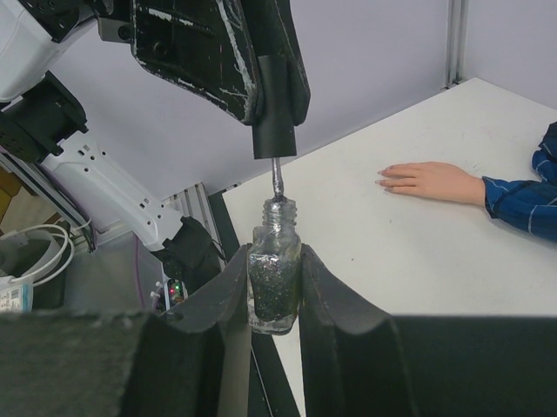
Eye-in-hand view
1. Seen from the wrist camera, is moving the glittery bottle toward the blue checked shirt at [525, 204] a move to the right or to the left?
Right.
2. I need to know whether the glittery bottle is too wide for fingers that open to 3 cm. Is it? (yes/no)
No.
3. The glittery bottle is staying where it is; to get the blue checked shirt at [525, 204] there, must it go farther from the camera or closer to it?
Closer.
